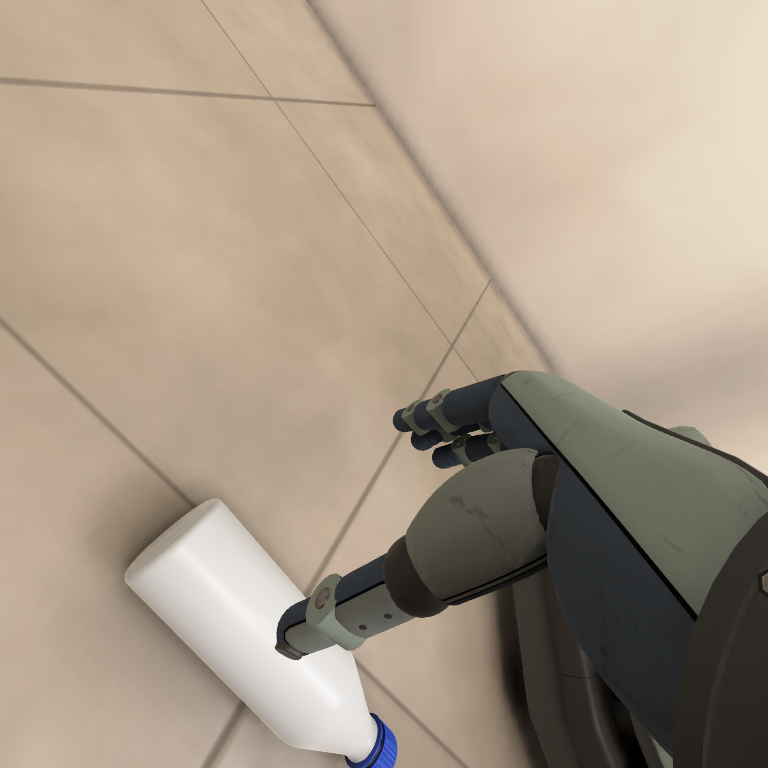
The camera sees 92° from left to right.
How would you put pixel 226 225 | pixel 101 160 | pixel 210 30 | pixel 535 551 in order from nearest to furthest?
pixel 535 551 → pixel 101 160 → pixel 226 225 → pixel 210 30

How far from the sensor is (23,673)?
0.605ft

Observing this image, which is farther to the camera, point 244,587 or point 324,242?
point 324,242

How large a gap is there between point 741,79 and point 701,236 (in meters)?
0.231

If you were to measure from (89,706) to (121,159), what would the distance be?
0.400 meters

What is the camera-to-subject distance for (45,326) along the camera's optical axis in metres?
0.243

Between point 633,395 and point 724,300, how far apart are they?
0.869 ft

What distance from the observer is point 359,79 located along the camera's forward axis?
773mm

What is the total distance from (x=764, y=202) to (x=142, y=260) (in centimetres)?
93.2

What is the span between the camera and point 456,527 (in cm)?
7.7

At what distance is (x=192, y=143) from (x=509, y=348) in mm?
653

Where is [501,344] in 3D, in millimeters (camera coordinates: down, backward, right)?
(-83, -777, 248)

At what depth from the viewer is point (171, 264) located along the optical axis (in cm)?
32.2

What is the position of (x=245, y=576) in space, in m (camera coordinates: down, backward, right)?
(0.112, -0.215, -0.081)

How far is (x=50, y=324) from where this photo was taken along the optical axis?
0.806ft

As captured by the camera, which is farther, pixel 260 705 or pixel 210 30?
pixel 210 30

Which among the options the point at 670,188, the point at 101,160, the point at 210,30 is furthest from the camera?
the point at 670,188

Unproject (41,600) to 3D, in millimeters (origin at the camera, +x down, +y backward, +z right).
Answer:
(116, -197, -184)

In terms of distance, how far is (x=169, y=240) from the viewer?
1.081 ft

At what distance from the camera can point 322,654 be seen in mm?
231

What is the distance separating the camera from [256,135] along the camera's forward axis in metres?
0.470

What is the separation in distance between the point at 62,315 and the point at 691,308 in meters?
0.990
